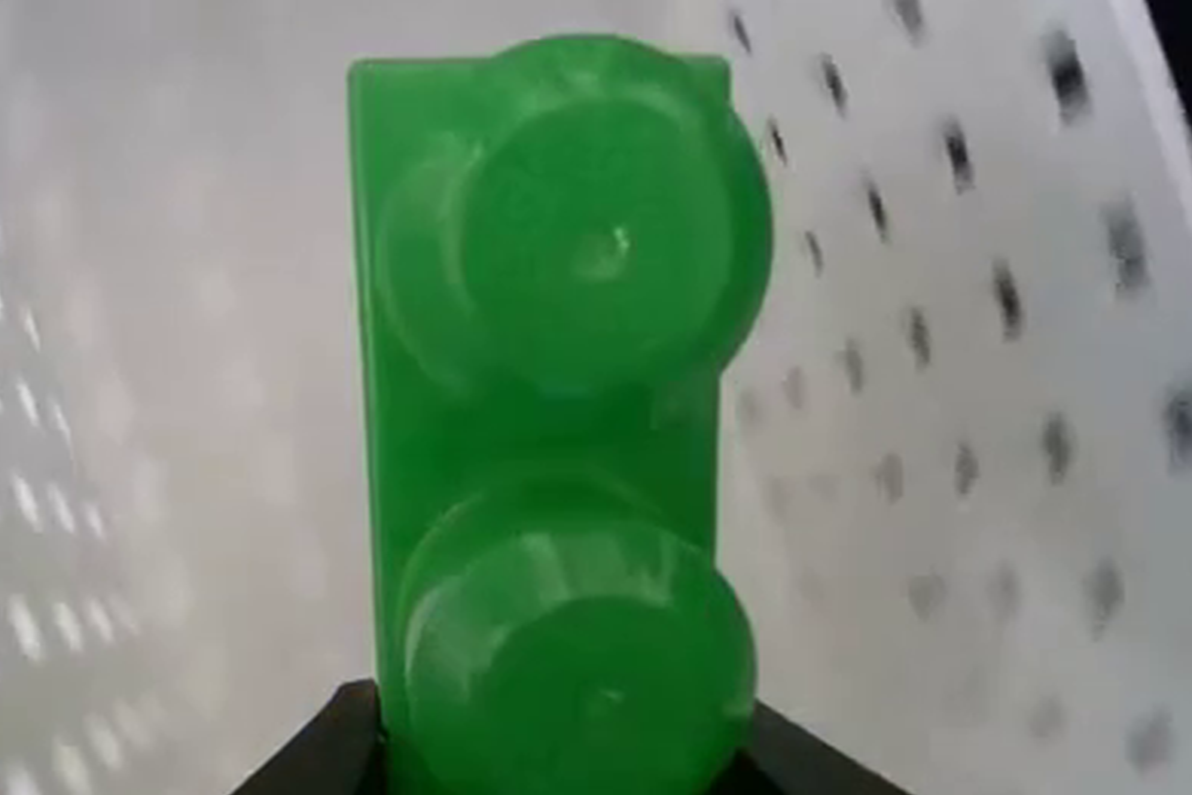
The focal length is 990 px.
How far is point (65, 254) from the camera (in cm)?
19.9
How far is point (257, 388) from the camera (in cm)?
20.3
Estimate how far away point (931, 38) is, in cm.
12.3
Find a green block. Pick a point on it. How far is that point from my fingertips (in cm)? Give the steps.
Where the fingertips would meet: pixel (541, 721), depth ≈ 11.0 cm
Green block: pixel (559, 190), depth ≈ 6.7 cm
Forward = object depth − fingertip depth = 6.7 − 11.0 = -4.3 cm
Right of the fingertips ≈ -0.3 cm
Down from the fingertips ≈ -4.3 cm
Distance = √(forward² + right² + down²) = √((-4.3)² + (-0.3)² + (-4.3)²) = 6.1 cm
